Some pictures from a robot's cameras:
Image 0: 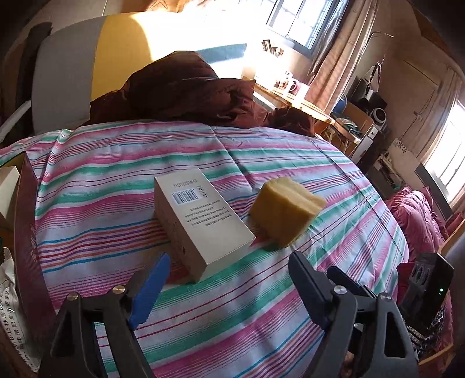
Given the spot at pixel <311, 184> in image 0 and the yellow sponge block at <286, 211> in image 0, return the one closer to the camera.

The yellow sponge block at <286, 211> in image 0.

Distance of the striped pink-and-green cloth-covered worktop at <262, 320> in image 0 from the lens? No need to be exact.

Around 143 millimeters.

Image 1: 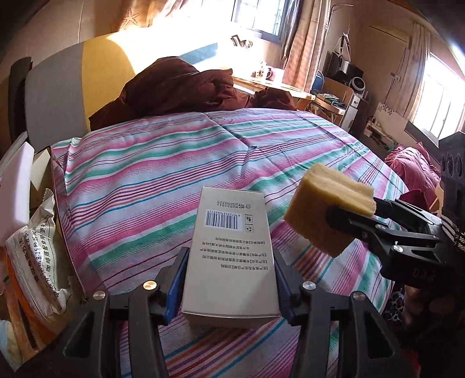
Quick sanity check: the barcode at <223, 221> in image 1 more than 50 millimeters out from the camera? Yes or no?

Yes.

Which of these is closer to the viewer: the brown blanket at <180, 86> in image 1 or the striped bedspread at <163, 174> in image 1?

The striped bedspread.

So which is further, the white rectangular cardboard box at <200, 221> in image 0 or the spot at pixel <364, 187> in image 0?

The spot at pixel <364, 187> in image 0.

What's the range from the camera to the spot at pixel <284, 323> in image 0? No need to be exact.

Around 146 millimeters.

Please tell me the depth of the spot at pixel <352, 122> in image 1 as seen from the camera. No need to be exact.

Around 1771 millimeters.

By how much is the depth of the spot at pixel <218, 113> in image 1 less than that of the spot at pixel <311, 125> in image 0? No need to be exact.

111 millimeters.

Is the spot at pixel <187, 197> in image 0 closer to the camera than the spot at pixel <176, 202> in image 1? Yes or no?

Yes.

